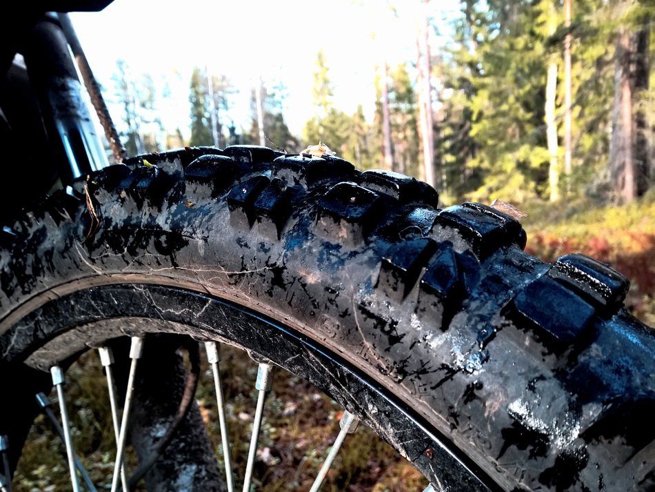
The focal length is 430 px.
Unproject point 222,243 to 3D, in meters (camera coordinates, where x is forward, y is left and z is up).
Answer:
(0.74, 0.18, 0.00)

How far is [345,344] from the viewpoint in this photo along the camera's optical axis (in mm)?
635

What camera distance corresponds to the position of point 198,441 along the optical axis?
57.4 inches

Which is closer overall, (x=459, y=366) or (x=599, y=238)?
(x=459, y=366)

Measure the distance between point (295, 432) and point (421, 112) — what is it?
1545 cm

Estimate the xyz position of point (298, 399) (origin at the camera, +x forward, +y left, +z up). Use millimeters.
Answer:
(3258, 220, -1151)

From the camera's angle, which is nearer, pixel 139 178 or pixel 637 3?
pixel 139 178

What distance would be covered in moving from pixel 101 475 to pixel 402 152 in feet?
96.0

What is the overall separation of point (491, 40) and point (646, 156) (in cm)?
691

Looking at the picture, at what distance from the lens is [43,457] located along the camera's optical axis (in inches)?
96.6

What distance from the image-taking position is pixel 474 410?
1.74 feet

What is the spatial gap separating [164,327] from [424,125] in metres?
16.6

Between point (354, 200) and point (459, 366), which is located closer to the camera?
point (459, 366)

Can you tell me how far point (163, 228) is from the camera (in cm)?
80

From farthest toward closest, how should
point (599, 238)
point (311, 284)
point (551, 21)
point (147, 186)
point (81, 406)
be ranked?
1. point (551, 21)
2. point (599, 238)
3. point (81, 406)
4. point (147, 186)
5. point (311, 284)

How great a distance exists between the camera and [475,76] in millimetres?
16188

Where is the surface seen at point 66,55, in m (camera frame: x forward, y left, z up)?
(1.42, 0.85, 0.62)

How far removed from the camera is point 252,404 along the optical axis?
3.08 metres

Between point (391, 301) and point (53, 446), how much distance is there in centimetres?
285

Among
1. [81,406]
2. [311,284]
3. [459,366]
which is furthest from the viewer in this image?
[81,406]

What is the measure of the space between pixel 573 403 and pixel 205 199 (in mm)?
638

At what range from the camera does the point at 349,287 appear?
2.04 feet

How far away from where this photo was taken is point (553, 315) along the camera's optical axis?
1.69ft
